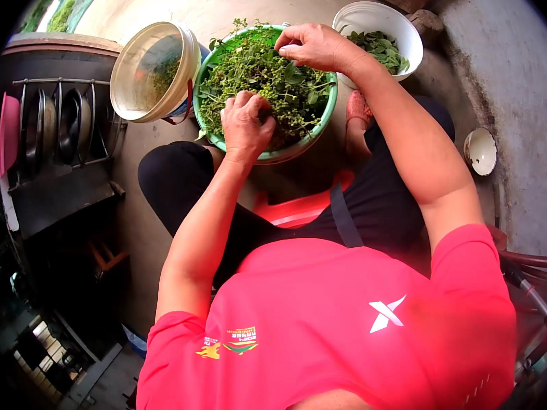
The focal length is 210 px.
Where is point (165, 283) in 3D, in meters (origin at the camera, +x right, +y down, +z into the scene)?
(-0.163, 0.117, 0.269)

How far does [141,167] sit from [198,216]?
0.171 meters

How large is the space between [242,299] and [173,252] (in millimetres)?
142

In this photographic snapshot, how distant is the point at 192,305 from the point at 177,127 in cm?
78.5

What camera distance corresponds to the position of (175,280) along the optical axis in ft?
0.893

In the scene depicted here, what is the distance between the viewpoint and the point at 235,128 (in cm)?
32.7

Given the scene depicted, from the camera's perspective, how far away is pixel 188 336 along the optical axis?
0.185 m

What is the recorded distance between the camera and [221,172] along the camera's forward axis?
13.45 inches

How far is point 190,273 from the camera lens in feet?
0.919

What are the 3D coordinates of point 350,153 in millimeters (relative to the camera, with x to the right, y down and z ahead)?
(249, -170, 635)

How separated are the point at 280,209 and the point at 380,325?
0.444 m

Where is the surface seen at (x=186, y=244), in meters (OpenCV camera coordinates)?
(-0.130, 0.058, 0.290)

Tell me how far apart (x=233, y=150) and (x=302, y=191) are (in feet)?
1.697

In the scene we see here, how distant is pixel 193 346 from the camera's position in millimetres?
172

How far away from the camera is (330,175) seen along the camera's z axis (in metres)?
0.774

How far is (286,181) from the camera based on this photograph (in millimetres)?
820

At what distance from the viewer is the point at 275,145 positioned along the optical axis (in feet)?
1.411
